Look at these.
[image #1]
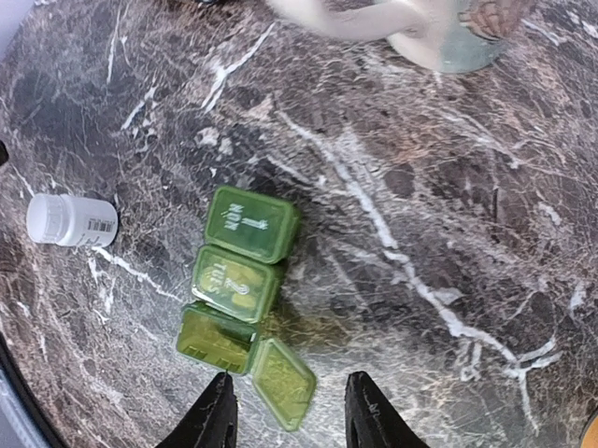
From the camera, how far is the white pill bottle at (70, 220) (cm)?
16.0

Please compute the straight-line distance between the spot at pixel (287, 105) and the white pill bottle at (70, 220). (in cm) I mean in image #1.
14.3

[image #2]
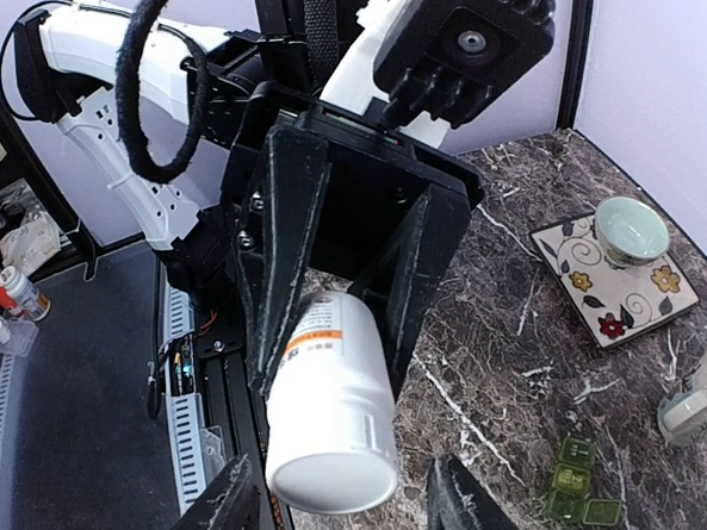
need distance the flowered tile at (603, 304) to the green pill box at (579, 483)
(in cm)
24.2

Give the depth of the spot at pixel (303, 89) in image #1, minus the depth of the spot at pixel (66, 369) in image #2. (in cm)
-35.1

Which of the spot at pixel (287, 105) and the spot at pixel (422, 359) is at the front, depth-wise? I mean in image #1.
spot at pixel (422, 359)

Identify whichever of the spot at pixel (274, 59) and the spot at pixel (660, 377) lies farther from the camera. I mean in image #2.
spot at pixel (660, 377)

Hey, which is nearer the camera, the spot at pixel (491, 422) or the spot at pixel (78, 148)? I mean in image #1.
spot at pixel (491, 422)

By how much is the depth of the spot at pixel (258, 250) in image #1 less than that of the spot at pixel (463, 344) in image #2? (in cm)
34.2

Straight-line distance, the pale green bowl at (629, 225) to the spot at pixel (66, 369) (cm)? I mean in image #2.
88.1

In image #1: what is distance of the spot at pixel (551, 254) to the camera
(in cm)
12.1

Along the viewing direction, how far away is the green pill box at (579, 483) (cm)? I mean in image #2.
33.3

